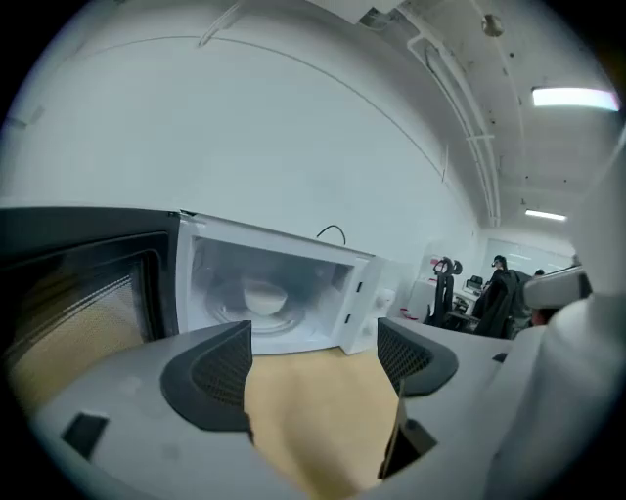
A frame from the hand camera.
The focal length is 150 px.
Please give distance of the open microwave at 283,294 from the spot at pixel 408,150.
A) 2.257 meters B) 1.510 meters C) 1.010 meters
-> B) 1.510 meters
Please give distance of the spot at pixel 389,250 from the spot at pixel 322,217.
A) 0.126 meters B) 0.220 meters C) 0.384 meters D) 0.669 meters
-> D) 0.669 meters
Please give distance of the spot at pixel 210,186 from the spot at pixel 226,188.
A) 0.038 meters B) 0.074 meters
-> B) 0.074 meters
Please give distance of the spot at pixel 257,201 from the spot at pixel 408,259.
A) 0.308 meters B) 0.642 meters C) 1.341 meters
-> C) 1.341 meters
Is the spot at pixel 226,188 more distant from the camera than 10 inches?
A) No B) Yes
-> B) Yes
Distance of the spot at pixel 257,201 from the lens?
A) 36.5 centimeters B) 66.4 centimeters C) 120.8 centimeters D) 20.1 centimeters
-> B) 66.4 centimeters
